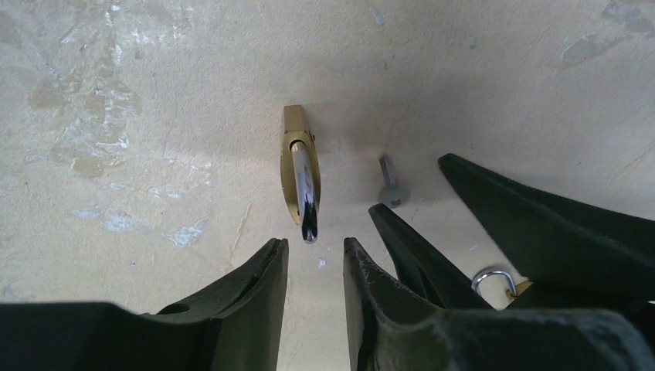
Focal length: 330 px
Distance of pixel 421,181 relative to pixel 114,20 (millimetres)?
Answer: approx. 176 millimeters
Does pixel 114,20 appear deeper in the image than pixel 72,235? Return a boolean.
Answer: false
Which of pixel 592,269 and pixel 465,82 is at the front, depth-wise?
Answer: pixel 592,269
For the log: distance between pixel 72,235 and pixel 210,53 (millimetres)?
Answer: approx. 136 millimeters
What is the depth separation between pixel 210,53 and pixel 421,181, the farther of the two (millimetres)?
Answer: approx. 49 millimeters
Tell me the distance from the viewpoint to pixel 293,100. Give it in millimetres.
Answer: approx. 170 millimeters
